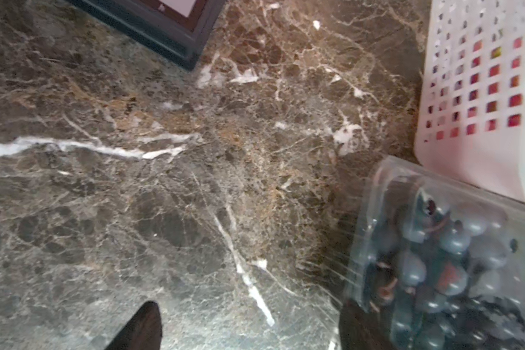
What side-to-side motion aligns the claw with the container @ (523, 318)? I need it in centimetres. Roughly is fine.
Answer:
17 centimetres to the right
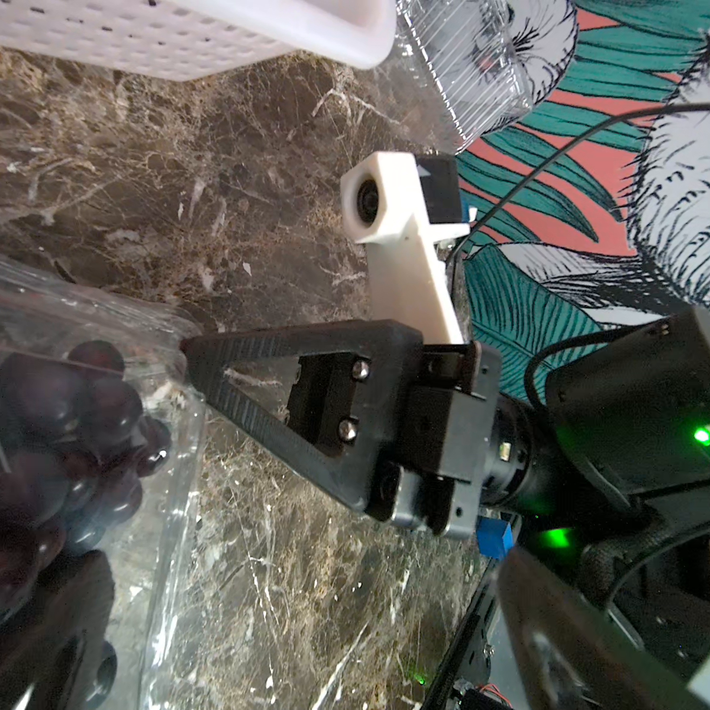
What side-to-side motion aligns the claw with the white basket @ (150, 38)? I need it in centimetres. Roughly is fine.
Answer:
5 centimetres to the left
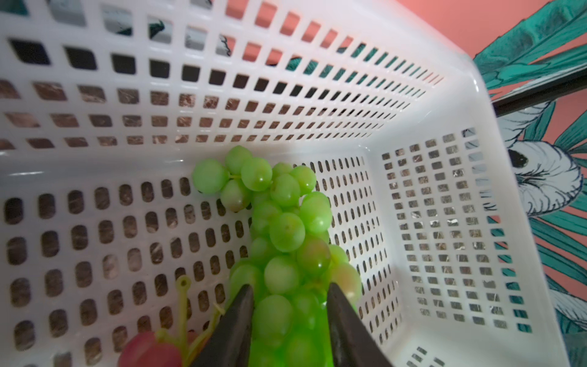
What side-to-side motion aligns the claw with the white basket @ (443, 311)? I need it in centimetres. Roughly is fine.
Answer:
15 centimetres to the right
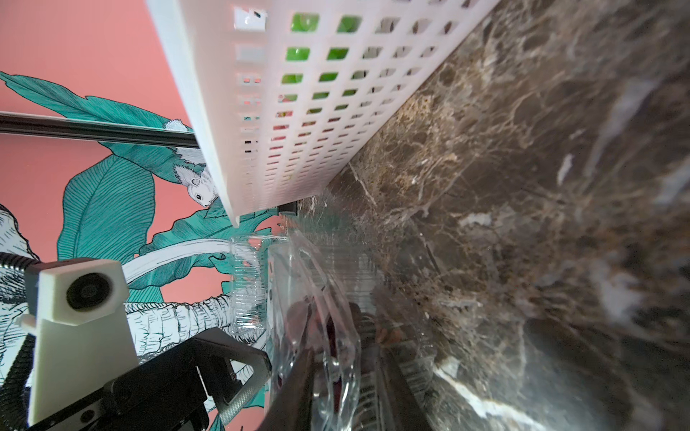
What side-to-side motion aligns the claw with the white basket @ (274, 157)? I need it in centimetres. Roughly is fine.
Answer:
4 centimetres to the left
